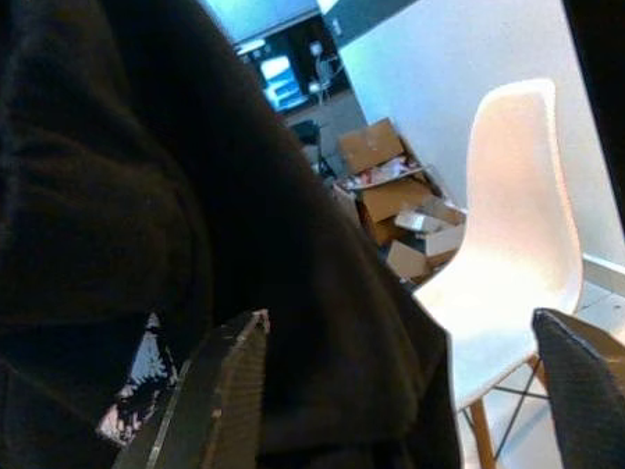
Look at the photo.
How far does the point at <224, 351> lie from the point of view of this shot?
about 9.2 cm
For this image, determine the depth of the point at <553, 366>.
about 9.7 cm
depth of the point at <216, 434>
about 7.6 cm
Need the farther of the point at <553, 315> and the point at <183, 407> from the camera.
the point at <553, 315>
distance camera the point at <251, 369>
about 9.5 cm
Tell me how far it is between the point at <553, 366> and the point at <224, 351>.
about 5.8 cm
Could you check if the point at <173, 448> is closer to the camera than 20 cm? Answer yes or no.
yes
